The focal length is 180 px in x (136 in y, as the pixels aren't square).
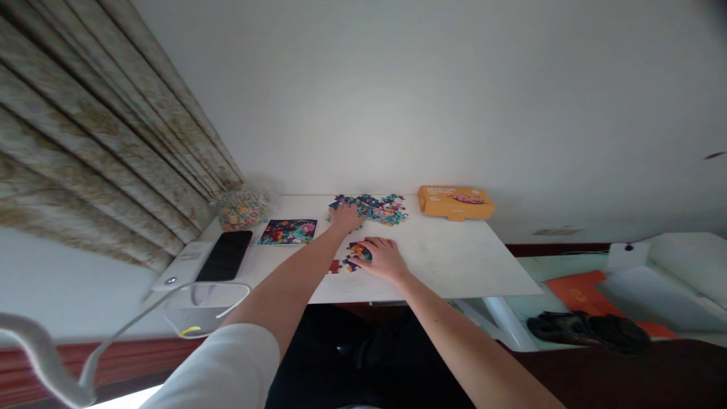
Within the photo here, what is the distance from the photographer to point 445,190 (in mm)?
641

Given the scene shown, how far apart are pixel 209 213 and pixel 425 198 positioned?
0.71 metres

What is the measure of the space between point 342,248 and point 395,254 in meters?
0.15

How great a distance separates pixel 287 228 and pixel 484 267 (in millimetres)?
573

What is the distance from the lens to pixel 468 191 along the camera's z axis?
64.1 centimetres

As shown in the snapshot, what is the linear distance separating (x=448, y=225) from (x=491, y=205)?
17.2 centimetres

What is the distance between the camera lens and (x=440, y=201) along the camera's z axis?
600 millimetres

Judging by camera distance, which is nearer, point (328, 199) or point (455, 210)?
point (455, 210)

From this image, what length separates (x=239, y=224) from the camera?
0.52 metres

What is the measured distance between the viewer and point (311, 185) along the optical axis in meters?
0.76

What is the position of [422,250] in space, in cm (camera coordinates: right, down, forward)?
(17.9, 17.3, 50.8)

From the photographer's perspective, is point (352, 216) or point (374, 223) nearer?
point (352, 216)

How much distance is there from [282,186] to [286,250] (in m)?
0.41

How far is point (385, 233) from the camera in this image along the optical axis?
0.55m

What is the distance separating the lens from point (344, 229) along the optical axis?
46.8 centimetres

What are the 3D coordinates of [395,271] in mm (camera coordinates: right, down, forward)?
(80, 200, 403)

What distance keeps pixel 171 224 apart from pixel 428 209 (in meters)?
0.69

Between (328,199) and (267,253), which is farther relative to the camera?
(328,199)

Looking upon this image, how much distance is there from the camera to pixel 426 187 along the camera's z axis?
65.4 centimetres

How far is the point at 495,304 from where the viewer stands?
630mm

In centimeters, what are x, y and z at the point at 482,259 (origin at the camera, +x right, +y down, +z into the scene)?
(33.4, 19.6, 48.6)
